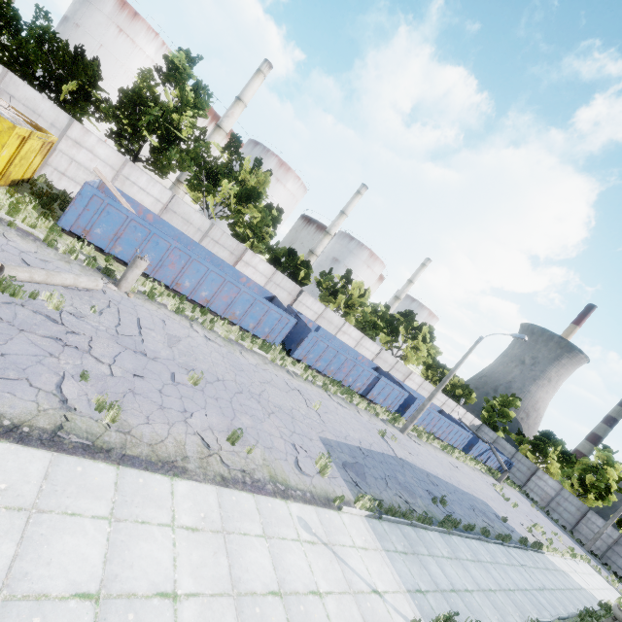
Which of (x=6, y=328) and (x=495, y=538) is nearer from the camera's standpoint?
(x=6, y=328)

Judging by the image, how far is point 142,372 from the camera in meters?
8.15

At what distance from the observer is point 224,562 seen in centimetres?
524

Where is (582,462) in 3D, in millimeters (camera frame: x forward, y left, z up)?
(38594, -33709, -18754)

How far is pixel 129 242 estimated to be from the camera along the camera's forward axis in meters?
13.7

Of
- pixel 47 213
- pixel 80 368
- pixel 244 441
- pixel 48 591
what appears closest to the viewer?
pixel 48 591

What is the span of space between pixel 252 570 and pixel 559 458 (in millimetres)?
54594

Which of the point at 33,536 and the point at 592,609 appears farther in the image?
the point at 592,609

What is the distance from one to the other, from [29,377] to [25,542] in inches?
123

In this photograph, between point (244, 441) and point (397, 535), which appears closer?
point (244, 441)

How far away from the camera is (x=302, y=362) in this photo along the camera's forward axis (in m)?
19.7

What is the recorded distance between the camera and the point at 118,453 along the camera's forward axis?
5.67 m

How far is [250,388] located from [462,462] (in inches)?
1036

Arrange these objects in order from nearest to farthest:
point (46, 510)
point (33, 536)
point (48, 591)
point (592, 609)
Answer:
point (48, 591), point (33, 536), point (46, 510), point (592, 609)

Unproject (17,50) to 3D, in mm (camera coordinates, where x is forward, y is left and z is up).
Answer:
(18234, 17180, 15300)

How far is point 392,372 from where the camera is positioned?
34375mm

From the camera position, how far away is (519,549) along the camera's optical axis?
17.2 metres

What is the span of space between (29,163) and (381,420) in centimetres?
2382

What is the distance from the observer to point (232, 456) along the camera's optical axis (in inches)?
305

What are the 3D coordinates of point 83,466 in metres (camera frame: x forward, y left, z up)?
(5.03, 3.68, -2.52)

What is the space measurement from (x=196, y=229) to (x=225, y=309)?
7.58 m

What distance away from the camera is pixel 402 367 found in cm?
3469

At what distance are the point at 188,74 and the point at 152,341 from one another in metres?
20.3
